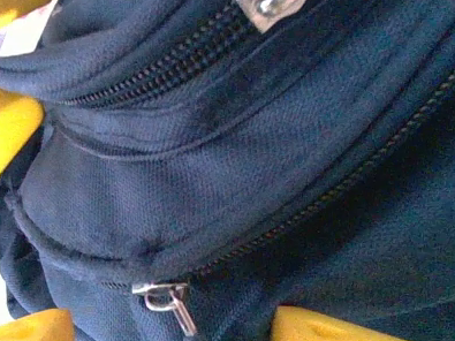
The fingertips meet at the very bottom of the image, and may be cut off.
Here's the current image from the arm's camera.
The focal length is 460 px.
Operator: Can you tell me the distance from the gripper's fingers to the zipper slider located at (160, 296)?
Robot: Approximately 0.8 centimeters.
